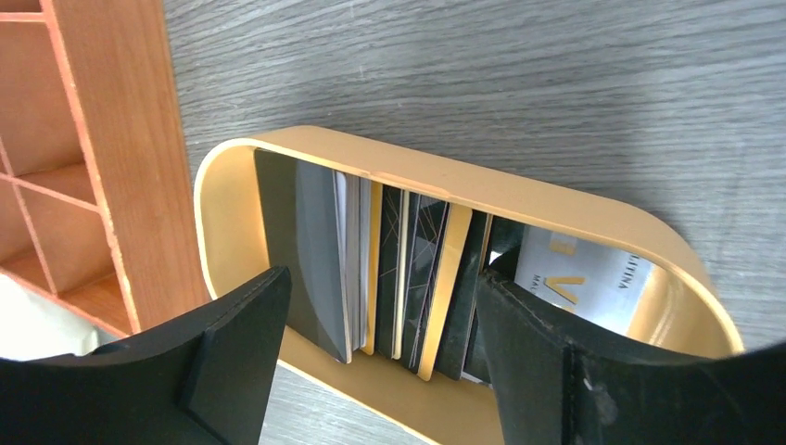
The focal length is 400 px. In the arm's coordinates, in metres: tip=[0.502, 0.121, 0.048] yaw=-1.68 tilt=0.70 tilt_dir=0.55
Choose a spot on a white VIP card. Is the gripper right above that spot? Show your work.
White VIP card: at (585, 275)
Going straight down, the gripper lands at: (394, 264)
Error right in the image ~ 0.067 m
Error up in the image ~ 0.008 m (measured in the arm's xy plane; from this camera angle, the point appears below the landing spot)
Image right, in the arm's axes = (cos(yaw), sin(yaw)) = (cos(-1.68), sin(-1.68)) = (-0.109, -0.994)
Image up, in the arm's axes = (-sin(yaw), cos(yaw)) = (0.994, -0.109)
Move = error right * image right + error up * image up = 0.067 * (-0.109, -0.994) + 0.008 * (0.994, -0.109) = (0.001, -0.067) m
Goal = tip + move = (0.502, 0.121) + (0.001, -0.067) = (0.503, 0.054) m
Length of the move = sqrt(0.001**2 + (-0.067)**2) = 0.067 m
Lined up (within 0.02 m)? 0.067 >= 0.02, so no
